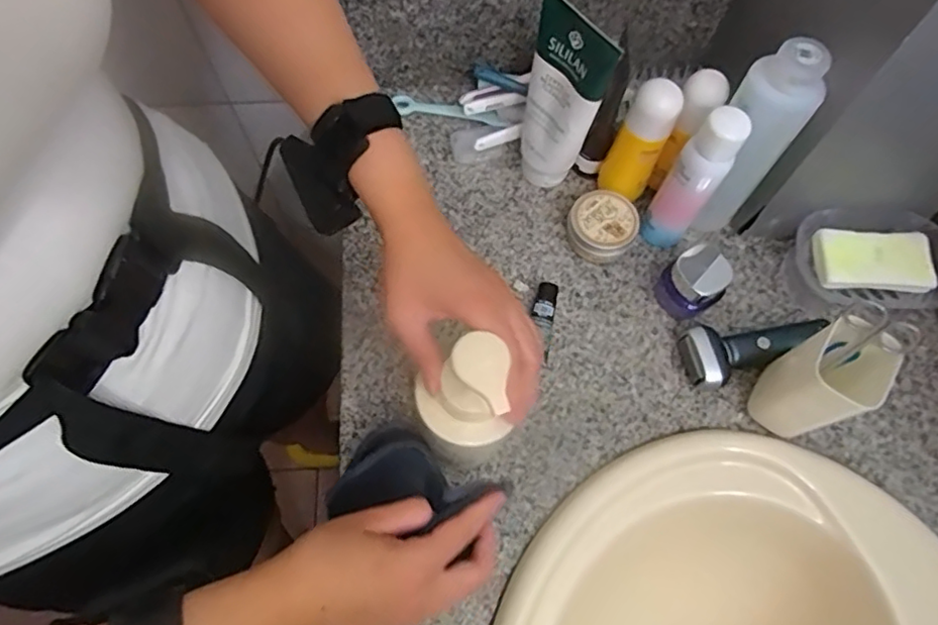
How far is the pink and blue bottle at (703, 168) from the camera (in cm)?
55.2
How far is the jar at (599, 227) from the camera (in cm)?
60.9
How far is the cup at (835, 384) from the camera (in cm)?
51.2
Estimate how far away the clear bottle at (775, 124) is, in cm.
53.7
